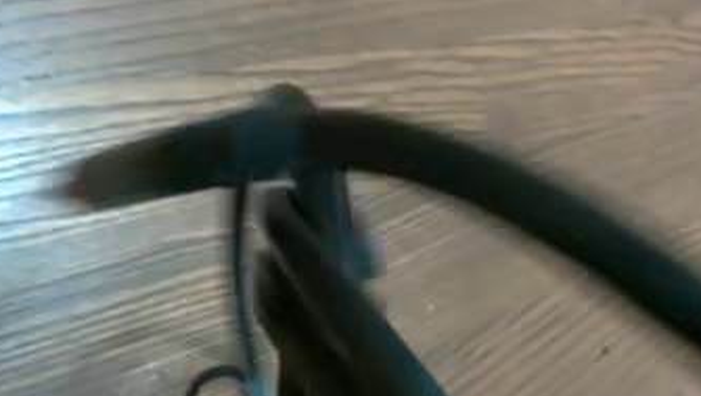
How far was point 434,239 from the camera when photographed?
1.239 feet

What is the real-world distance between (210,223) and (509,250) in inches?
7.88

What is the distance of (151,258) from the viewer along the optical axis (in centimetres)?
27.8

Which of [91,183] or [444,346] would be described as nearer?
[91,183]

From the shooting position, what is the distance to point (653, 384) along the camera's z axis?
49.1cm

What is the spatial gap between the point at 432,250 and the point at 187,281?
14.6 centimetres

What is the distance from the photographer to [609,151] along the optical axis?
496 mm

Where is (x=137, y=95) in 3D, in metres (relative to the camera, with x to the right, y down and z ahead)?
(-0.090, -0.043, 0.284)

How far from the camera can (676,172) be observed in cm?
55.1

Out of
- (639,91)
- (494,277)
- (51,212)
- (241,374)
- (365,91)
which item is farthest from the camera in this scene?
(639,91)

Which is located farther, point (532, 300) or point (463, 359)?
point (532, 300)

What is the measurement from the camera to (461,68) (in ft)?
1.351

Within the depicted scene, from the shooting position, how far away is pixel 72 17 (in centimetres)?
27.2

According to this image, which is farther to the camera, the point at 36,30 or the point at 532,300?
the point at 532,300

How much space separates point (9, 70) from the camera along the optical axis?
0.833 feet

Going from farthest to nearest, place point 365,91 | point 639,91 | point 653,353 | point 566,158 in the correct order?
point 639,91 > point 653,353 > point 566,158 > point 365,91

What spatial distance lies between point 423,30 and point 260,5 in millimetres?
109

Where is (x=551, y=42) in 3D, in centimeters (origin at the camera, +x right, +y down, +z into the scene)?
(13.7, -10.6, 47.1)

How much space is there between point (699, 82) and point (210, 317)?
0.496 m

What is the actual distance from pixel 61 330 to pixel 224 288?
0.071 metres

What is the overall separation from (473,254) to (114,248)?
8.25 inches

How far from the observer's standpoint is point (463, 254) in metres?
0.392

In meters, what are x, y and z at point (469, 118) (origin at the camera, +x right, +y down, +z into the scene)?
(0.071, -0.047, 0.409)
